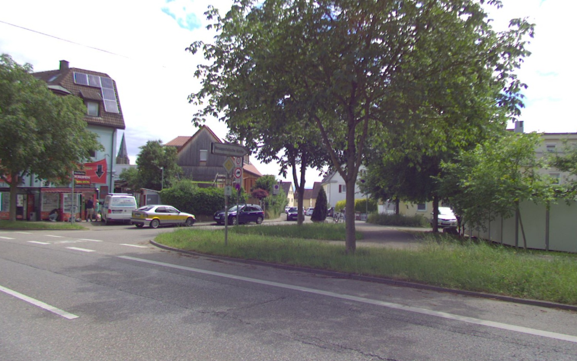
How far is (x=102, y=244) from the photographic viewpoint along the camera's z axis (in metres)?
14.5

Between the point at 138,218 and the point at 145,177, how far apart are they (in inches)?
315

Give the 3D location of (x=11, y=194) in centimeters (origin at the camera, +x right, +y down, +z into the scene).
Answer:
(-1946, 96, 2729)

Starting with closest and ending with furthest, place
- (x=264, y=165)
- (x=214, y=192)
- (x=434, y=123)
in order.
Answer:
(x=434, y=123)
(x=264, y=165)
(x=214, y=192)

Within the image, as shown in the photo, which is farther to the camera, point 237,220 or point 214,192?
point 214,192

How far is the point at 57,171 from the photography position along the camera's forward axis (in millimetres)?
22292

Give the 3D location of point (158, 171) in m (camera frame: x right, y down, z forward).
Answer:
(-10.10, -0.64, 30.00)

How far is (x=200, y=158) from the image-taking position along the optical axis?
38.8 metres

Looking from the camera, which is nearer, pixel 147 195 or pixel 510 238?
pixel 510 238

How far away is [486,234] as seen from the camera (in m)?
17.6

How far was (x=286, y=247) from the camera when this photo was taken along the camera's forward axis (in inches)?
453

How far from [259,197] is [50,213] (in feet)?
56.5

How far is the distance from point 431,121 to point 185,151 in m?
32.0

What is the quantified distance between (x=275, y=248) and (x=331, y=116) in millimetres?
4285

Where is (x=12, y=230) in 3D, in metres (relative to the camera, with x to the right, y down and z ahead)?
(-15.08, 2.63, 21.15)

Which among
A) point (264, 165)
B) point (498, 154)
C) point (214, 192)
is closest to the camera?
point (498, 154)

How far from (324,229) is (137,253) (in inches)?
441

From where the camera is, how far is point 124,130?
31605mm

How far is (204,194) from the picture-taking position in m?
28.7

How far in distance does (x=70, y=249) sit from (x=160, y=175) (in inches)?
714

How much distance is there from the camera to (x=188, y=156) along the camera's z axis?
38753 millimetres

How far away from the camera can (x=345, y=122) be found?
40.3ft

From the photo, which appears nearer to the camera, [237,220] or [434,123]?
[434,123]
